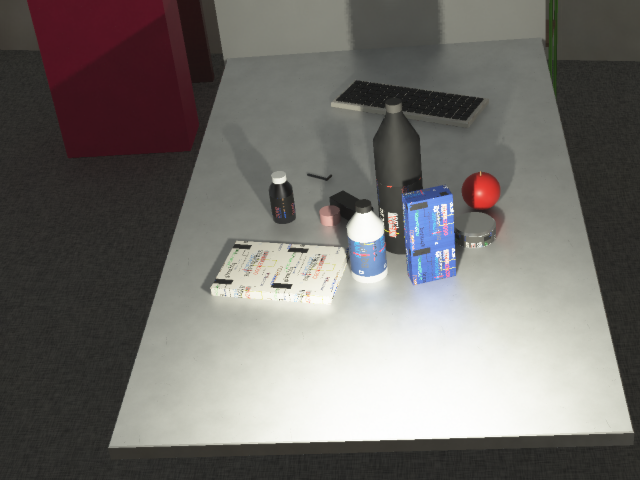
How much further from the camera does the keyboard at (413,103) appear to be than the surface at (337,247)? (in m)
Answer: 0.48
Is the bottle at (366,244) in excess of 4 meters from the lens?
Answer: no
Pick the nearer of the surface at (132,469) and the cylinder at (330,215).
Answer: cylinder at (330,215)
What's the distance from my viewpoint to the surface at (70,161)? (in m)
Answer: 4.25
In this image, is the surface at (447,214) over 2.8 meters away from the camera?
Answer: no
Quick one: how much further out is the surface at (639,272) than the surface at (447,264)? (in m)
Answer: 1.21
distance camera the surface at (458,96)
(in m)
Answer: 2.70
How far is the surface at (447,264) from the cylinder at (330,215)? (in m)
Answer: 0.31
